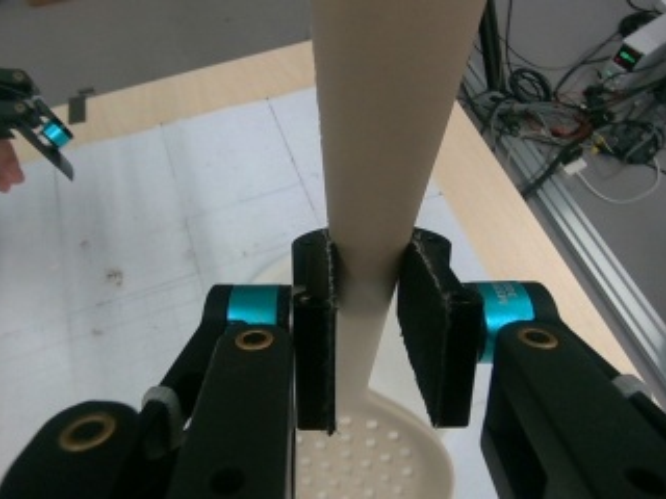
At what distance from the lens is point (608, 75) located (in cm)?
140.9

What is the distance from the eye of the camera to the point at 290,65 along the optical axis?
1.886ft

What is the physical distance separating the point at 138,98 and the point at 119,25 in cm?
124.7

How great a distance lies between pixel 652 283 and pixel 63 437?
1.39 m

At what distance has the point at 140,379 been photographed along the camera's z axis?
0.38m

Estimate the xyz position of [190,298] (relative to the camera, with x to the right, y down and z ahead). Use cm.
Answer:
(-13.3, 4.6, 41.7)

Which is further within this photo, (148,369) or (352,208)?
(148,369)

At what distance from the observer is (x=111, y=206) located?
0.46 metres

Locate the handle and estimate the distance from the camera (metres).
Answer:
(390, 125), 0.066 metres

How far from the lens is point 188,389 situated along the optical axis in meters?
0.07

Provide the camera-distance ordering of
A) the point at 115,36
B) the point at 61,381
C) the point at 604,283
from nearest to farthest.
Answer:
the point at 61,381 < the point at 604,283 < the point at 115,36

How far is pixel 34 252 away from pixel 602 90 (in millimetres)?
1566

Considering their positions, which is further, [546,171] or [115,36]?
[115,36]

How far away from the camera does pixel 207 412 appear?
0.175 feet

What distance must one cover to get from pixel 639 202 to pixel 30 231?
1.42 m

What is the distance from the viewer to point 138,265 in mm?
433

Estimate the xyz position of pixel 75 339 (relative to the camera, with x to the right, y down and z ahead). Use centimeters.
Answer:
(-23.1, 8.1, 39.7)

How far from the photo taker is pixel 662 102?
138.4 cm

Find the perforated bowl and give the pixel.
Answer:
(369, 460)
